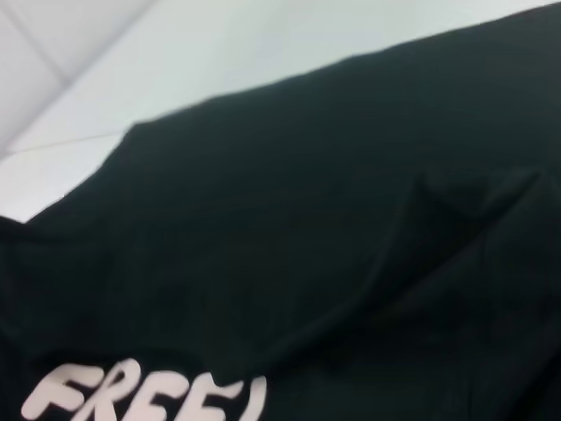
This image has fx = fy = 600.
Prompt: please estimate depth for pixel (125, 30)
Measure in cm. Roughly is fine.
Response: 112 cm

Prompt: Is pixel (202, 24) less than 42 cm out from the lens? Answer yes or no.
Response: no

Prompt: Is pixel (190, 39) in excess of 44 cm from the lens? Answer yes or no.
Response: yes

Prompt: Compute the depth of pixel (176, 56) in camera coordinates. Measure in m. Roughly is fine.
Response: 0.85 m

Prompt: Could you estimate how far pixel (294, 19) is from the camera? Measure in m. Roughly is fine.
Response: 0.72 m

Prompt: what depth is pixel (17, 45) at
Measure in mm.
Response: 982 mm

